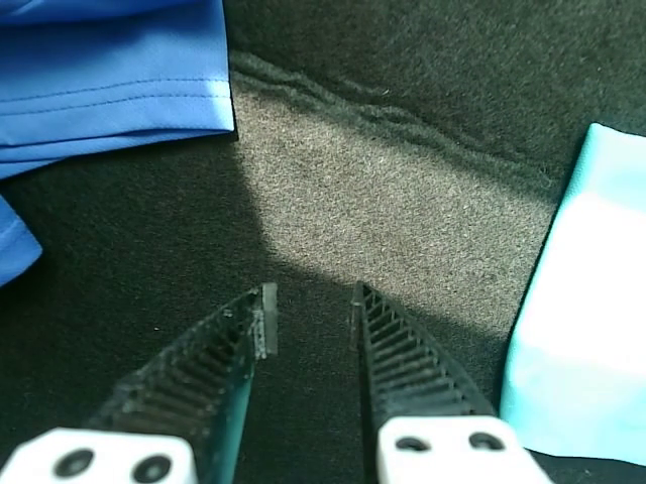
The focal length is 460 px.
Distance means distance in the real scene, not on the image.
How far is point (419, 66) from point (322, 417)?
0.157 meters

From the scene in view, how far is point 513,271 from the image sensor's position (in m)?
0.194

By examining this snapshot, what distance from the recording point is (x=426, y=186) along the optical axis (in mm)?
185

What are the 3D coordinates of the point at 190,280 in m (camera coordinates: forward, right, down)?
(0.197, -0.052, 0.020)

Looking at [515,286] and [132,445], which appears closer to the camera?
[132,445]

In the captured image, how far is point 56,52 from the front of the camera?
0.173 metres

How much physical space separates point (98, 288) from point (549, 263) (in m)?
0.192

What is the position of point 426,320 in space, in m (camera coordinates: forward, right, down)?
(0.200, 0.050, 0.037)

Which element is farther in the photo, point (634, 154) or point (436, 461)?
point (634, 154)

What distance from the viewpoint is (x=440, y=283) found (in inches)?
7.70

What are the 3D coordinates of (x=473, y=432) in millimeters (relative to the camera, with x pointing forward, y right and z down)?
(80, 28, 34)

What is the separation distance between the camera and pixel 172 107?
178 mm

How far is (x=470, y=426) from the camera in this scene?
0.082 m

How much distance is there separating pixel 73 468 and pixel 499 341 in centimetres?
17.8

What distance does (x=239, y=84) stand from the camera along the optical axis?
177mm

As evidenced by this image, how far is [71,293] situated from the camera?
7.85 inches

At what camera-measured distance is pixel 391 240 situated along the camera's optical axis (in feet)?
0.626

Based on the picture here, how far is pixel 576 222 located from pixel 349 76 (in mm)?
111

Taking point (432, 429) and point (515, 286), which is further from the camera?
point (515, 286)

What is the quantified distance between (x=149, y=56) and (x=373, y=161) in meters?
0.094

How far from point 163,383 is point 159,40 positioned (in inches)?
5.24
